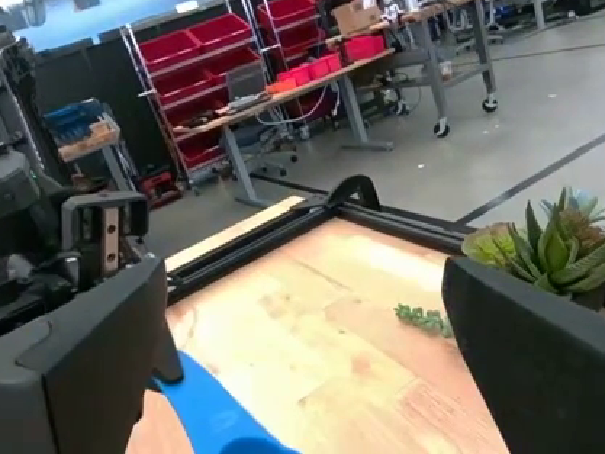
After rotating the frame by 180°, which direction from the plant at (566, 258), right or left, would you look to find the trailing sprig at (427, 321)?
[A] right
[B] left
[A] right
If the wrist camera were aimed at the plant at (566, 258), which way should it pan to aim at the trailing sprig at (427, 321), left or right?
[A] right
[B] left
[B] left
